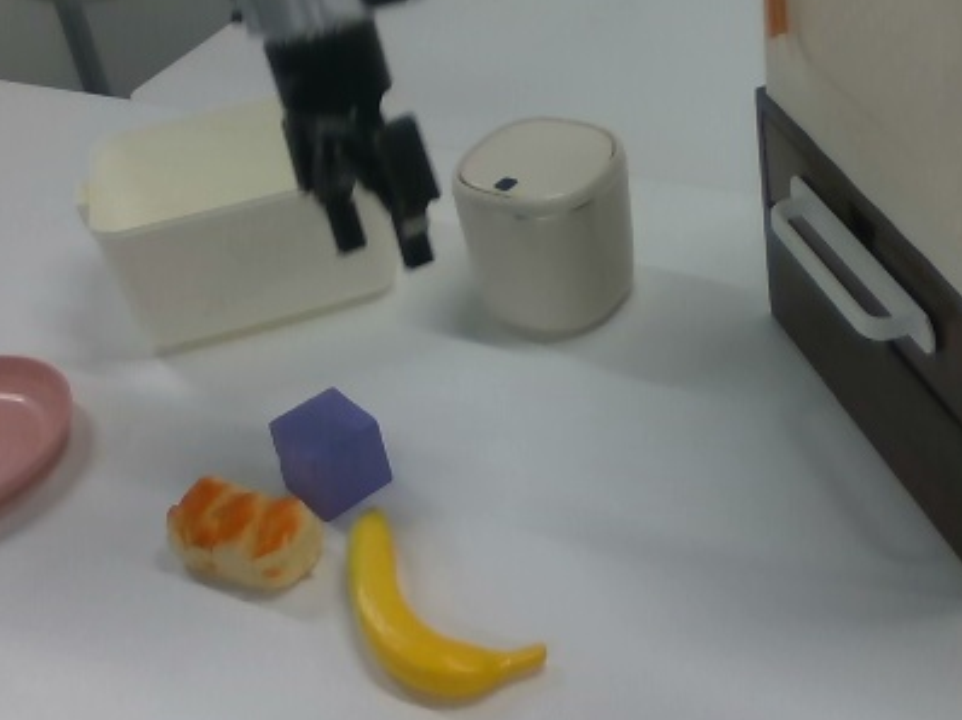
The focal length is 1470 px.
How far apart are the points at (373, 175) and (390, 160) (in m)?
0.049
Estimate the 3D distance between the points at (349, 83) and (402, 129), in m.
0.047
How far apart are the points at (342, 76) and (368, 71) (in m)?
0.019
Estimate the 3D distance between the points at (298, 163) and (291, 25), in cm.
14.1
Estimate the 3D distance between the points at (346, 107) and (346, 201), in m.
0.113
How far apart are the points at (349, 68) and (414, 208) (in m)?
0.098
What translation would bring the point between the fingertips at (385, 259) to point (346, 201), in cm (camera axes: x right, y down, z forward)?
-3.1, -4.1, 2.7
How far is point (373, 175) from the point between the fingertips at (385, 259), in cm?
7.0
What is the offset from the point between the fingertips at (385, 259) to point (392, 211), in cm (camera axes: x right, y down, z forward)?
1.3, -3.2, -6.3
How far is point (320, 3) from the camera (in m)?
0.909
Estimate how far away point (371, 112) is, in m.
0.944
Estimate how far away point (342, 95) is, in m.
0.933
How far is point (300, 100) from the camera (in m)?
0.936
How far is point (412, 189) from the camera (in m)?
0.953
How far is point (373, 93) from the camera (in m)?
0.944
